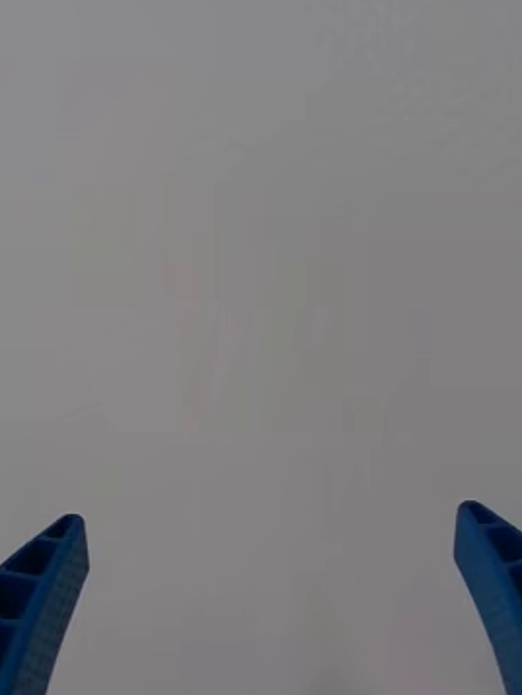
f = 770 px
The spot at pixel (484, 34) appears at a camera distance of 14.0 centimeters.
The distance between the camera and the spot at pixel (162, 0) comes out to 18.1 centimeters.
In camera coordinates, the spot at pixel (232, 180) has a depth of 18.9 centimeters.
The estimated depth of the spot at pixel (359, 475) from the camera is 20.1 centimeters.
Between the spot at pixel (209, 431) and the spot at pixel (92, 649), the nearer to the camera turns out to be the spot at pixel (209, 431).
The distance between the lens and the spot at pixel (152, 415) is 24.4 centimeters.
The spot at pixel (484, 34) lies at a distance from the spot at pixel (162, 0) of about 8.1 centimeters.
